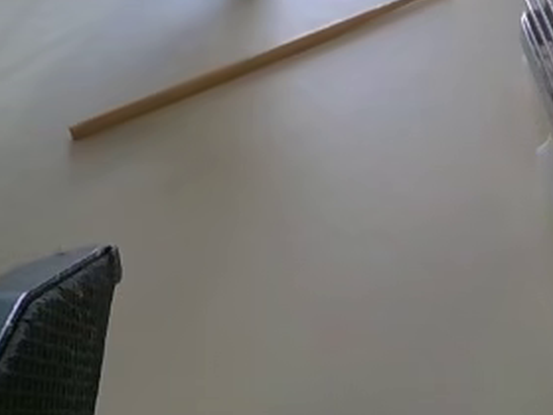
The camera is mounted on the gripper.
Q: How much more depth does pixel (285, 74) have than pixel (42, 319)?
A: Approximately 14 inches.
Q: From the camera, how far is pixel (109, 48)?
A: Somewhere near 18 inches.
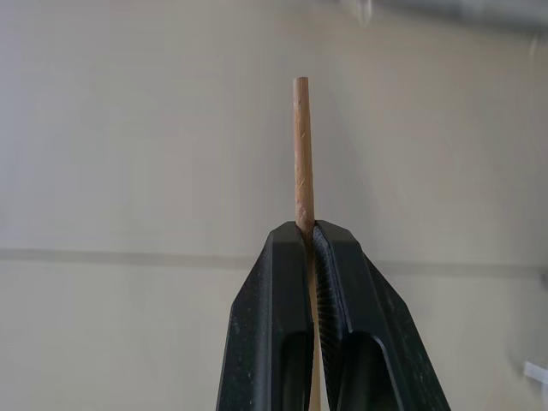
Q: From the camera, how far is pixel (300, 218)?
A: Somewhere near 4 inches.
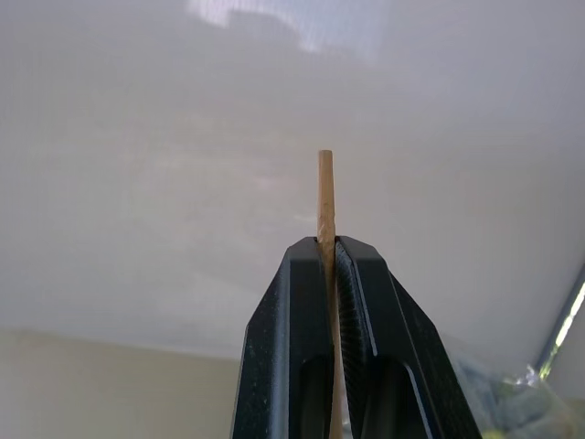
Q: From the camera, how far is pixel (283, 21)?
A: Somewhere near 17 inches.
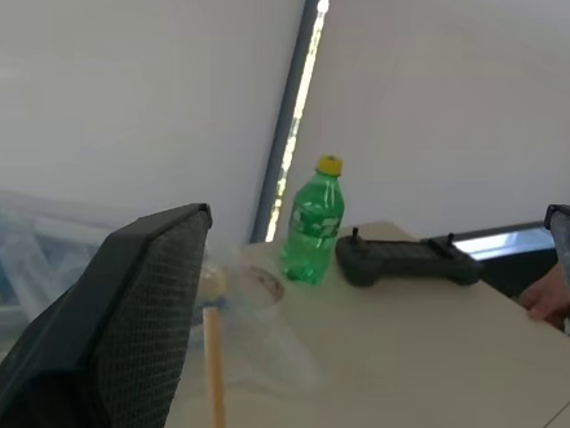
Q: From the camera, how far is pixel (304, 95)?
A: Somewhere near 37 inches.
